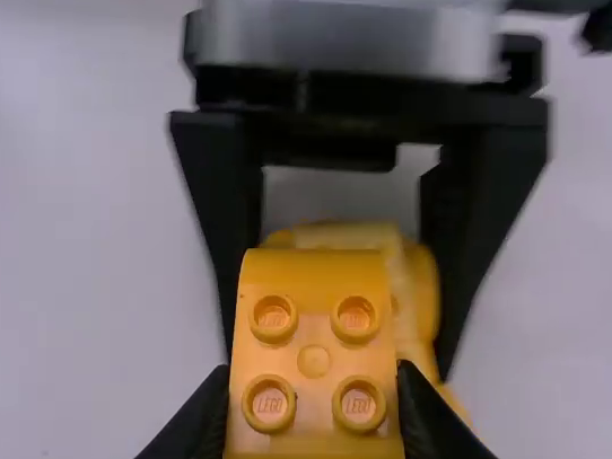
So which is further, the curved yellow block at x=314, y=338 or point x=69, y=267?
Point x=69, y=267
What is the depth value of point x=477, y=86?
12 cm
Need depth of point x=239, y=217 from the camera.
12 cm
